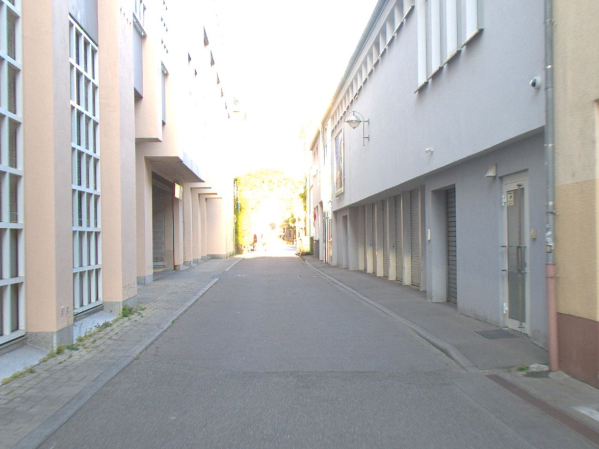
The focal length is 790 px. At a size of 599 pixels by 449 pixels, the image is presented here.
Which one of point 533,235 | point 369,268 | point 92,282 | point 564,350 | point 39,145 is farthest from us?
point 369,268

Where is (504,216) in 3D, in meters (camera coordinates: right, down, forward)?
(3.19, -0.11, 12.17)

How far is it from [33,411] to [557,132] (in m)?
6.26

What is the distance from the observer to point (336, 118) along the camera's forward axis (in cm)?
3788

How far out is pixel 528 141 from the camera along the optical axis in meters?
10.8

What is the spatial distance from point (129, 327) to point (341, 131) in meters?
22.6

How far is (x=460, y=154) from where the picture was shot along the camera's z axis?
45.7 ft

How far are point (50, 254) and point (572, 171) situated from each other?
619 centimetres

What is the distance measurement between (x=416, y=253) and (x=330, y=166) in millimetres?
18579

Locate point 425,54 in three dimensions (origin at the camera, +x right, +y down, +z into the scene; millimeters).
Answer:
(2777, -3582, 17460)

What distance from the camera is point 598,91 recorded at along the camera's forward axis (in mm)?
8035

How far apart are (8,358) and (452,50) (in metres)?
9.60

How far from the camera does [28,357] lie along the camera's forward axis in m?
8.96

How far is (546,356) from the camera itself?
9.76m

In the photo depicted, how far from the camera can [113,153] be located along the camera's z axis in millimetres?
14098

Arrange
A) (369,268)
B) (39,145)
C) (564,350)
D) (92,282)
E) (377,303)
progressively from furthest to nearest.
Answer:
(369,268) > (377,303) > (92,282) > (39,145) > (564,350)

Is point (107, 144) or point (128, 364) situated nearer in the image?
point (128, 364)

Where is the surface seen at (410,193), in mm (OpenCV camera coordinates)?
(3233, -848, 22987)

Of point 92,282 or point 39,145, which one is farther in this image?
point 92,282

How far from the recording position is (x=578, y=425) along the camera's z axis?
656cm

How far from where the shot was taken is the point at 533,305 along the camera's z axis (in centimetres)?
1082

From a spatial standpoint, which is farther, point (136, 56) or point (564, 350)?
point (136, 56)

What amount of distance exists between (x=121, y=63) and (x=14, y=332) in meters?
6.40
